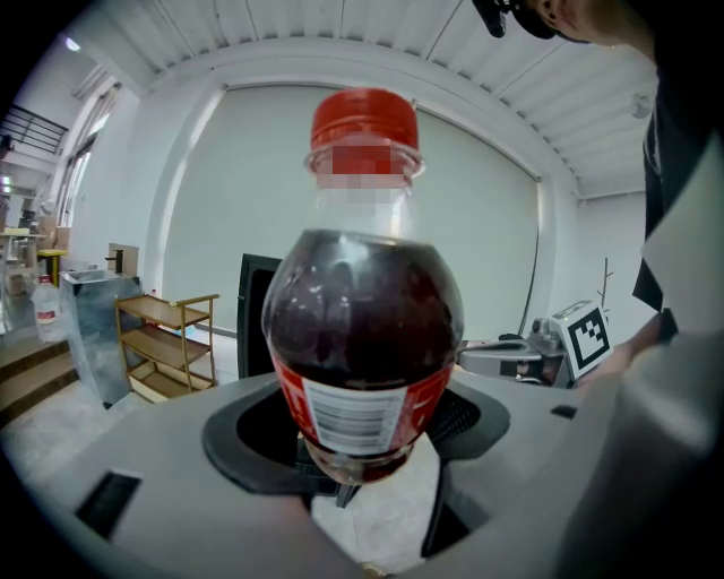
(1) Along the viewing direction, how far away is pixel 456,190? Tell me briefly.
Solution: Approximately 1.26 metres.
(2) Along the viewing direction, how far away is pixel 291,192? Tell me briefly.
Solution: Approximately 1.08 metres.
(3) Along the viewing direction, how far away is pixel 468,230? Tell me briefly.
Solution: Approximately 1.32 metres.
